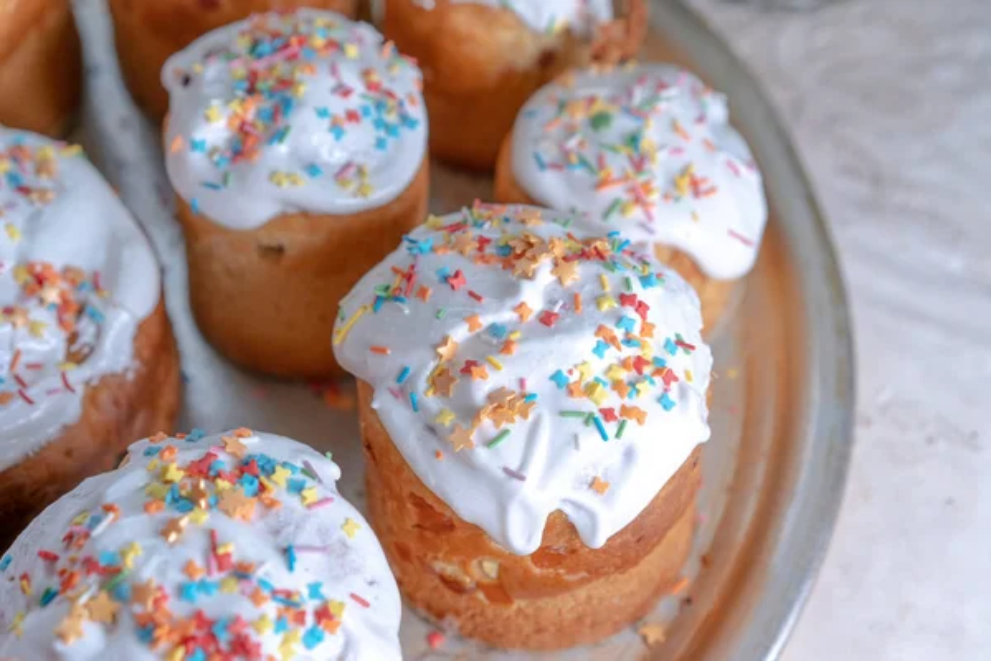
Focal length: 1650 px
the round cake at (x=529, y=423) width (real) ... 7.4 centimetres.
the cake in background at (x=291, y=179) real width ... 6.3 centimetres.
